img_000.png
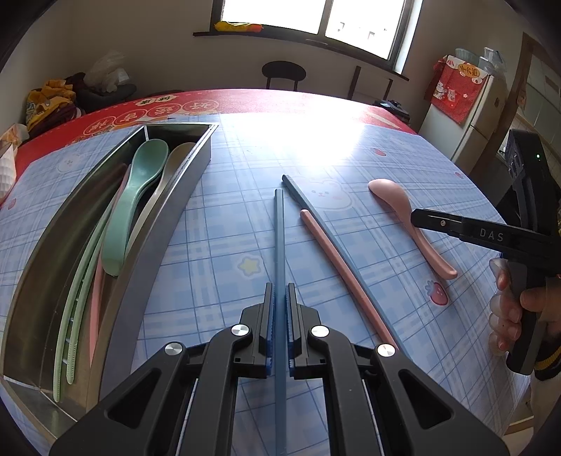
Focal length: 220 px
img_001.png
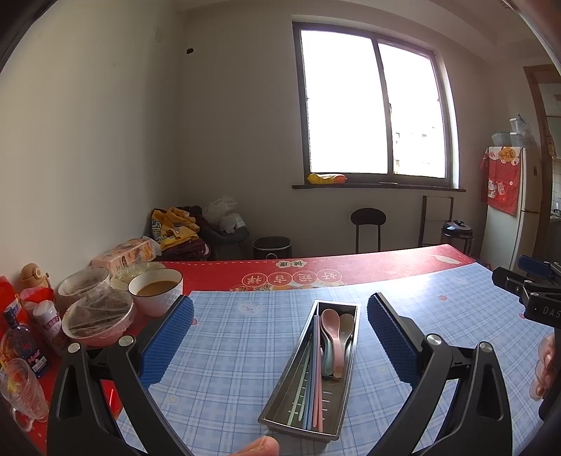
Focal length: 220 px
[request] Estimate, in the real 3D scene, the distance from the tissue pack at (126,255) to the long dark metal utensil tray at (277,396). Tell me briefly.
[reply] It's about 68.2 centimeters.
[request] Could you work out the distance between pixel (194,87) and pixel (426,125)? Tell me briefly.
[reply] Approximately 191.1 centimeters.
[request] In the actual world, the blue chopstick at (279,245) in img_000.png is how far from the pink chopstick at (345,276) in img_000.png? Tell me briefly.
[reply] Somewhere around 5.3 centimeters.
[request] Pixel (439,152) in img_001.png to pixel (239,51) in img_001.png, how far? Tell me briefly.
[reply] Around 186.5 centimeters, point to point.
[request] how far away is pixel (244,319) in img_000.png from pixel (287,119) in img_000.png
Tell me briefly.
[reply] Somewhere around 34.3 centimeters.
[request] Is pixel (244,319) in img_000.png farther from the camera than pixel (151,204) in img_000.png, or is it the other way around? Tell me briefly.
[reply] Pixel (151,204) in img_000.png lies farther out.
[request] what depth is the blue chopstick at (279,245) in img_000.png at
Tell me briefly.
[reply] 15.7 centimeters, roughly.
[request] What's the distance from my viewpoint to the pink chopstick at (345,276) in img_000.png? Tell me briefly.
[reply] I'd estimate 14.6 centimeters.
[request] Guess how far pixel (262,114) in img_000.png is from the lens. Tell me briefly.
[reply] Close to 33.6 centimeters.
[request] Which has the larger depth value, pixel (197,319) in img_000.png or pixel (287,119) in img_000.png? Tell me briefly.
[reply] The more distant is pixel (287,119) in img_000.png.
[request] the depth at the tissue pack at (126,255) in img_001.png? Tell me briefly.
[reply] Maybe 62.4 centimeters.
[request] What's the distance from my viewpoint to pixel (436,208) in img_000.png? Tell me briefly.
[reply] Looks like 24.0 centimeters.
